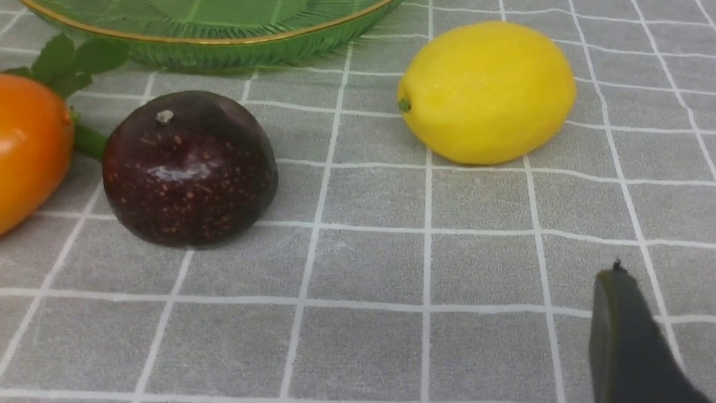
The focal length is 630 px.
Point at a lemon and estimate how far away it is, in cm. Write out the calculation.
Pixel: (487, 92)
Edges: (411, 130), (564, 54)
Apparent size = sqrt((564 - 411)**2 + (130 - 54)**2) = 171 px
Actual size ~ 8.0 cm
Distance from the camera = focal length * actual size / apparent size = 630 * 8.0 / 171 = 29.5 cm
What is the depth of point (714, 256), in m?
0.285
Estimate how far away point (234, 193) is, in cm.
24.5
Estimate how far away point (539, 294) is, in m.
0.261
